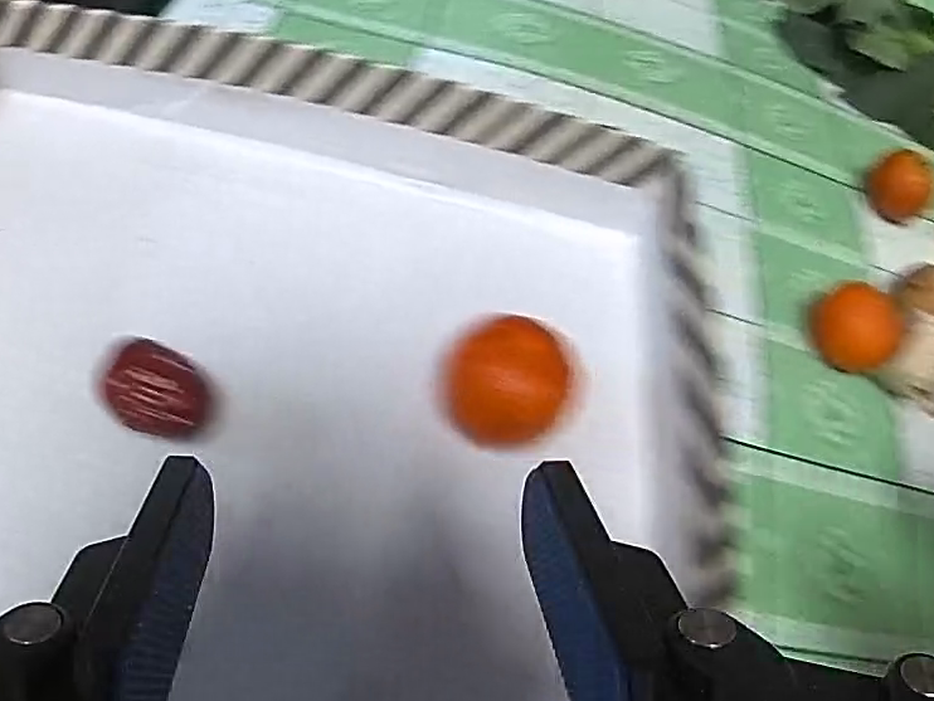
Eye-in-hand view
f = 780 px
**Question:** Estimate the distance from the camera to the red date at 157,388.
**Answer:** About 0.171 m

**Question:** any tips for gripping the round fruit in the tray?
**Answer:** Grip gently around its middle, don't squeeze.

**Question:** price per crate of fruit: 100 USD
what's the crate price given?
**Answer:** 100 USD

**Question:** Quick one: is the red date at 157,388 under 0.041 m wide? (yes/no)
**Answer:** Yes

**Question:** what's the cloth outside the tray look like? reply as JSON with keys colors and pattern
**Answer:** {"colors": ["green", "white"], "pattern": "checked"}

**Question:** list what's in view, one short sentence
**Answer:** A white tray holding a wrinkled dark red fruit and an orange fruit, with two more orange fruits, a tan item and some green leaves on the cloth outside, plus the gripper's two fingers.

